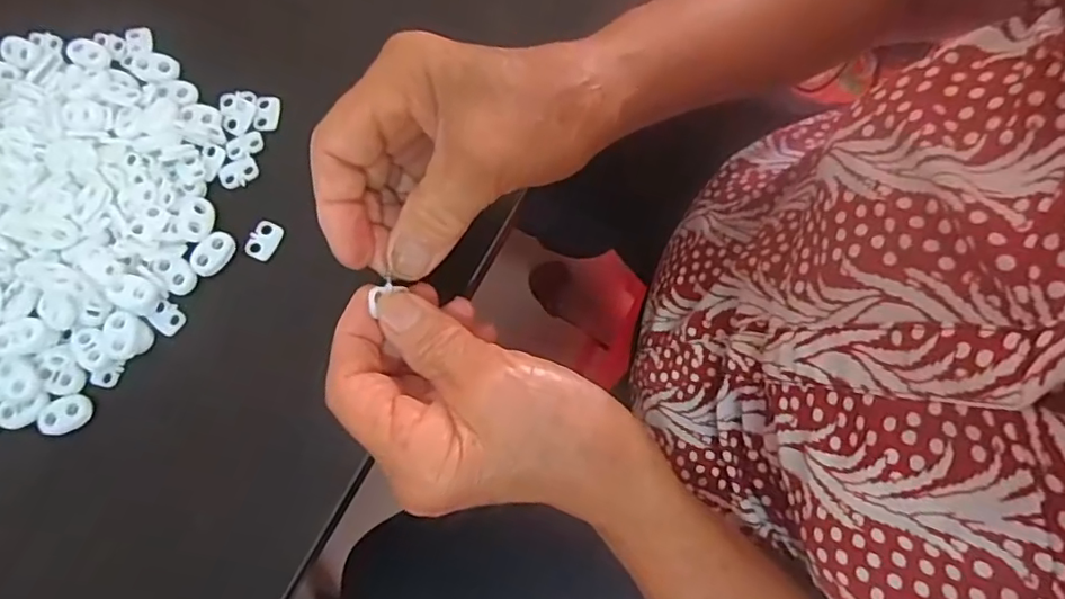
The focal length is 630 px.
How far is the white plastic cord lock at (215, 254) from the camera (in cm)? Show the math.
Opposite edges: (194, 272), (230, 235)
True size ≈ 2.5 cm
Size in the image = √((230 - 194)² + (272 - 235)²) = 52 px
Depth = focal length × true size / size in the image = 630 × 2.5 / 52 = 30.3 cm
